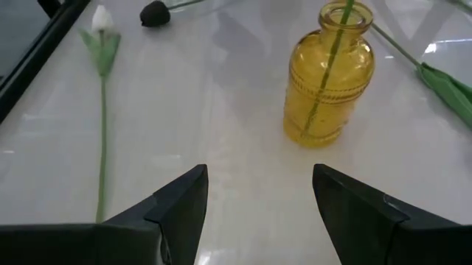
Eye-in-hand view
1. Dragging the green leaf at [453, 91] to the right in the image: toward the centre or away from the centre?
away from the centre
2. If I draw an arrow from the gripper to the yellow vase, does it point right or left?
right
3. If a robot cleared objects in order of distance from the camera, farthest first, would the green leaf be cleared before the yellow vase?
yes
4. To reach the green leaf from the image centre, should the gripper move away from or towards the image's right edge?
towards
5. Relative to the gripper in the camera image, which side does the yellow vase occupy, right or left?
right
